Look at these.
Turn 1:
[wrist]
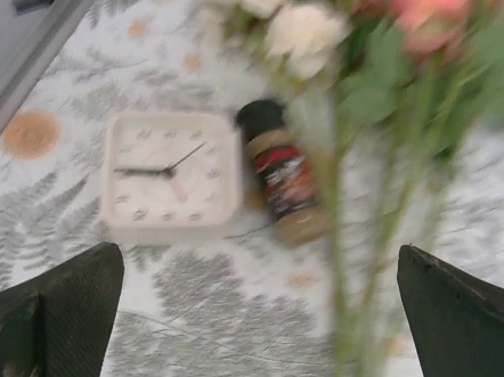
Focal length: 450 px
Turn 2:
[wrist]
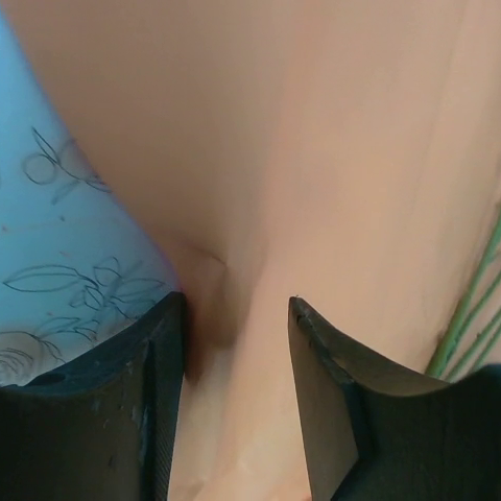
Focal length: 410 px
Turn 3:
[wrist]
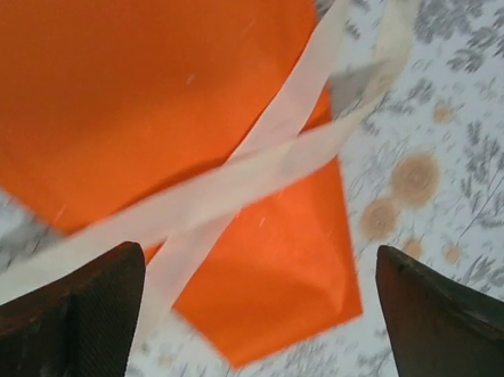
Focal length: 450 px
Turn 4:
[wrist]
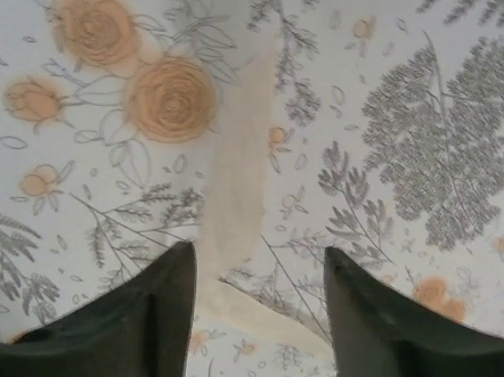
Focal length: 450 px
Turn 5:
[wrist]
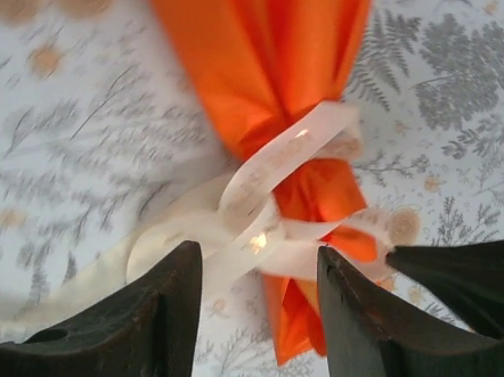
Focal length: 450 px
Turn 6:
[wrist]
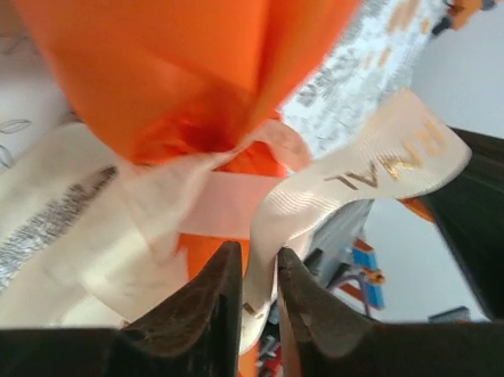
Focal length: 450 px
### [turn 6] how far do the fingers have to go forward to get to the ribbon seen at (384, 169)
1.3 centimeters or so.

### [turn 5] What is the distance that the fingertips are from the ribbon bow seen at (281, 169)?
Around 14.2 centimeters to the ribbon bow seen at (281, 169).

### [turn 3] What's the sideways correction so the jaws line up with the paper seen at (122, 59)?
7.1 centimeters to the left to line up with the paper seen at (122, 59).

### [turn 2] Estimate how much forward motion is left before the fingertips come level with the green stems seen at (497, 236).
I'd say 12.6 centimeters.

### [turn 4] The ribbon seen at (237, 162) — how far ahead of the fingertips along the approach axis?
7.5 centimeters or so.

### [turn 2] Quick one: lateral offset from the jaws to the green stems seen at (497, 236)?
19.6 centimeters to the right, more or less.

